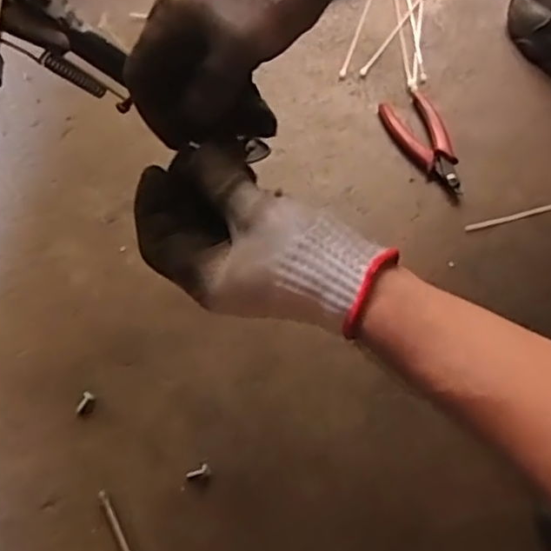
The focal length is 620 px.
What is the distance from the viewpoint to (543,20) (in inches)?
25.10

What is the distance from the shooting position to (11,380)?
491 mm

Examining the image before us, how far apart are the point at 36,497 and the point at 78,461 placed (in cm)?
3.7

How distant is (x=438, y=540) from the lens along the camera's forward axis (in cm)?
43.8

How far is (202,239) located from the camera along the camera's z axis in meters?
0.346

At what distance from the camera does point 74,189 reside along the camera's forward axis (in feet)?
1.897

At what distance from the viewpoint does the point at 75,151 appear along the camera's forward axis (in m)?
0.596

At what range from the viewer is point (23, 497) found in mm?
453

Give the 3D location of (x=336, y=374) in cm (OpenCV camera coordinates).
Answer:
(4.8, 7.6, 49.1)

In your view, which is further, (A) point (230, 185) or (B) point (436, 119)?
(B) point (436, 119)

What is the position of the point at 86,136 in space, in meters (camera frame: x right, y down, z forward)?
(-0.187, -0.138, 0.605)

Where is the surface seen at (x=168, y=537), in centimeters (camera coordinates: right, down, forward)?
(-7.4, 18.0, 43.6)

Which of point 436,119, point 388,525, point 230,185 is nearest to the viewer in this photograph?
point 230,185

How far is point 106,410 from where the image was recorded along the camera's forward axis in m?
0.478

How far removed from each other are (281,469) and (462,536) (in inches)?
5.21

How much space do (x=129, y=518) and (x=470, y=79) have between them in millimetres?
520

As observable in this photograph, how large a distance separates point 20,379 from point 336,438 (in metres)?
0.250

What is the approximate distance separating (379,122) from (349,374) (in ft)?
0.877

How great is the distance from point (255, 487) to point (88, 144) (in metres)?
0.358

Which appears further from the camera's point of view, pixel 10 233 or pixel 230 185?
pixel 10 233

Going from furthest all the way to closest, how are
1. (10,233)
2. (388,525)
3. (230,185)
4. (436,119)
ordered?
(436,119) > (10,233) > (388,525) > (230,185)

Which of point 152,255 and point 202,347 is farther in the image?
point 202,347

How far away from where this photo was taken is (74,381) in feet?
1.600
